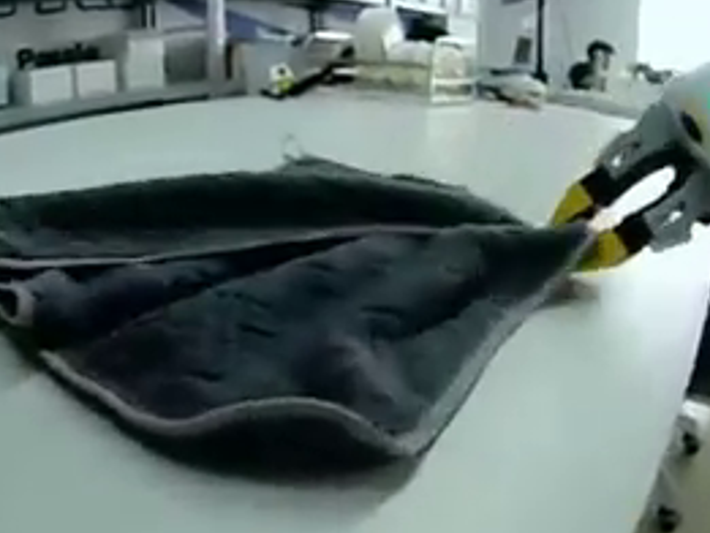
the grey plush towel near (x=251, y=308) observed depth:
25.5 cm
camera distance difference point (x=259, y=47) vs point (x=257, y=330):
262.7 cm
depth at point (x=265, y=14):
360.1 cm
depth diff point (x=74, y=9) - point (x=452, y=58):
114.3 cm
